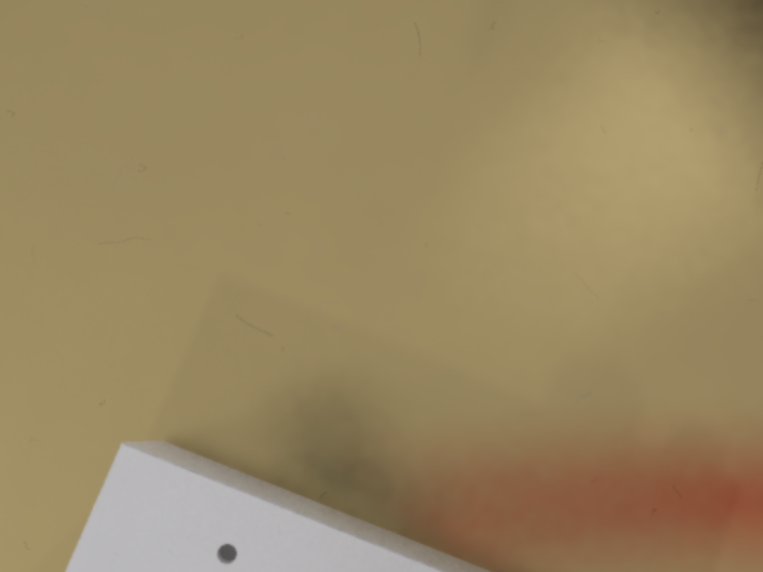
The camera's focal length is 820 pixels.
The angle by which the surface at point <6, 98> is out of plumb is 90°.
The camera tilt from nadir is 11°.
